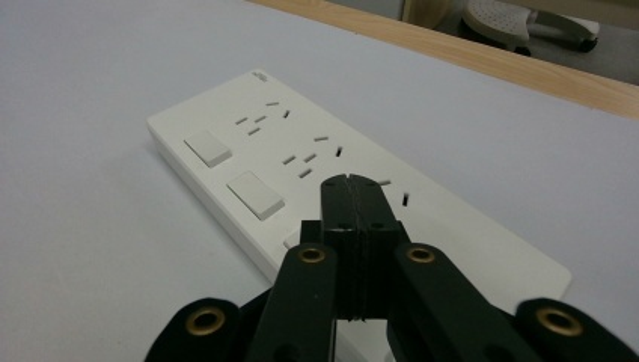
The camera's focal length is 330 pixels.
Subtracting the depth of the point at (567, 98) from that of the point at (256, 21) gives 5.2 cm.
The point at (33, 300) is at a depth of 14.7 cm.
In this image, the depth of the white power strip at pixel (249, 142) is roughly 18.0 cm.
